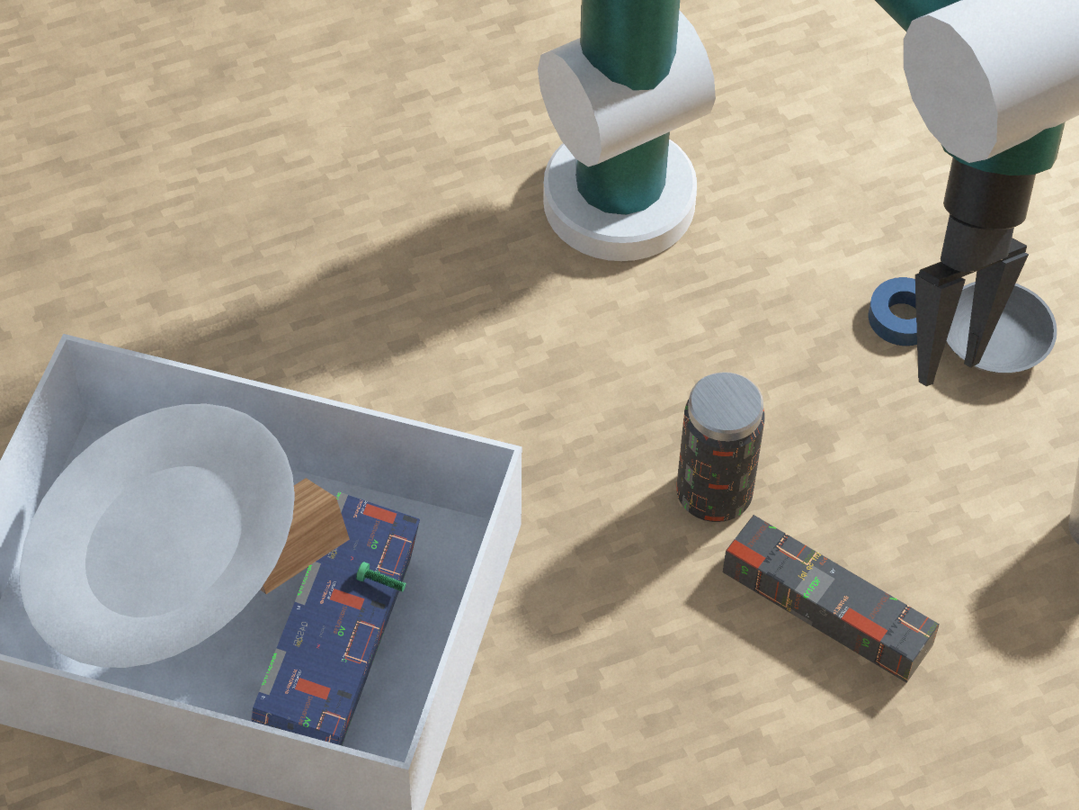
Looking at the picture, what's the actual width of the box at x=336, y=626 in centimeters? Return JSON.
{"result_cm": 7}

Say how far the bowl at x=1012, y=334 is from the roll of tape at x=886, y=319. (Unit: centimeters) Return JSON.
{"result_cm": 12}

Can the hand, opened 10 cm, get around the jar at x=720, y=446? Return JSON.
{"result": true}

